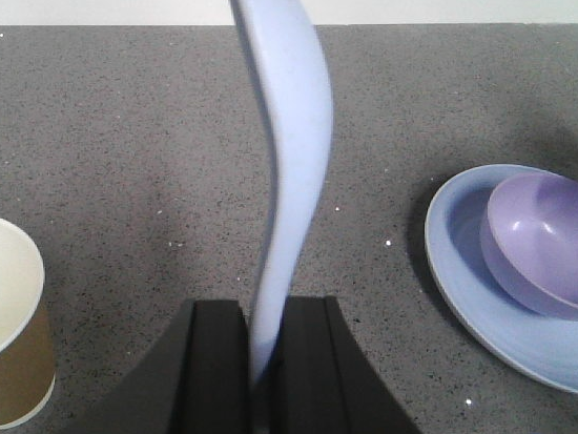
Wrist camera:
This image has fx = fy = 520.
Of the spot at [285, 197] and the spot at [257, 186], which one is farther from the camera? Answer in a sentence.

Of the spot at [257, 186] and the spot at [285, 197], the one with the larger depth is the spot at [257, 186].

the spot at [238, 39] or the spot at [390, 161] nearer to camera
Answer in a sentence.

In this photo, of the spot at [238, 39] and the spot at [390, 161], the one closer to the camera is the spot at [390, 161].

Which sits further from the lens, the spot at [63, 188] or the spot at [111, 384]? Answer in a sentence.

Comparing how far the spot at [111, 384] and the spot at [63, 188] are from the camera, the farther is the spot at [63, 188].

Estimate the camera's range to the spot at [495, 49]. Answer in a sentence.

The spot at [495, 49] appears at a camera distance of 70.3 cm.

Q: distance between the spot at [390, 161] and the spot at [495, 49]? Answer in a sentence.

The 3D distance between the spot at [390, 161] and the spot at [495, 49] comes to 29.0 cm.

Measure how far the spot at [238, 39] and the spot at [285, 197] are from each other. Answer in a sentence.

Measured in 3D, the distance from the spot at [238, 39] to the spot at [285, 197] is 57.5 cm.

